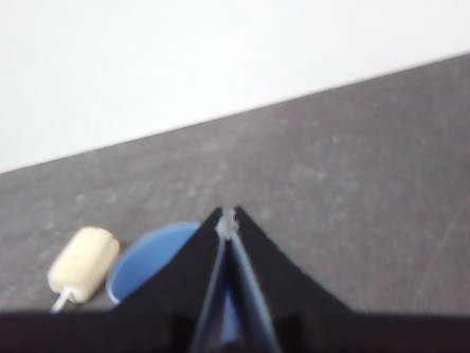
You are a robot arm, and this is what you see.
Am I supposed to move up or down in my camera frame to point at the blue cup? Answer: down
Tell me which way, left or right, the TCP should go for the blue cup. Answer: left
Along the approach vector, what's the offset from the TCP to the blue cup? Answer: 206 mm
